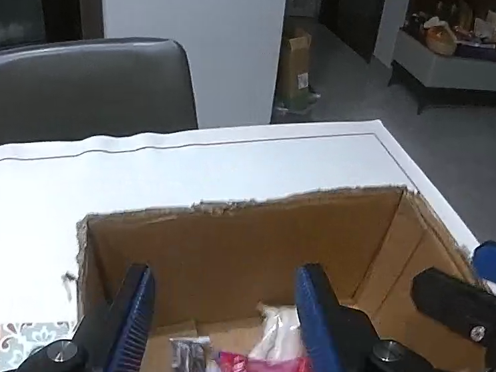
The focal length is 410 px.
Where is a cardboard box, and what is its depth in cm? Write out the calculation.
Location: (292, 85)
Opposite edges: (291, 105), (295, 27)
Apparent span = √((295 − 291)² + (105 − 27)²) = 78 px
Real span ≈ 29.5 cm
Distance from the camera = focal length × real span / apparent span = 410 × 29.5 / 78 = 155.1 cm
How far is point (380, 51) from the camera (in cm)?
257.3
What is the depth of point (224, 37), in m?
1.313
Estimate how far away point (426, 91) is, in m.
2.170
